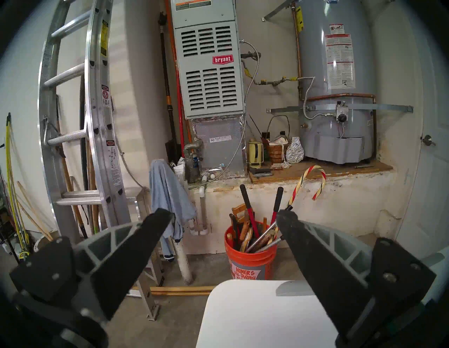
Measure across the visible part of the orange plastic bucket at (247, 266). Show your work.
True span ≈ 26.9 cm
Edges: (226, 251), (273, 260)
Span in the image = √((273 − 226)² + (260 − 251)²) = 48 px
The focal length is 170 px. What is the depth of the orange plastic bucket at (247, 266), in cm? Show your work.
Distance = focal length × true span ÷ span in the image = 170 × 26.9 ÷ 48 = 95.3 cm
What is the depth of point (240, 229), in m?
1.06
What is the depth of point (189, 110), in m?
0.98
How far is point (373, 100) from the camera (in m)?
0.97
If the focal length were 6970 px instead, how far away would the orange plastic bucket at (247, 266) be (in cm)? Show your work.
Distance = focal length × true span ÷ span in the image = 6970 × 26.9 ÷ 48 = 3906.1 cm
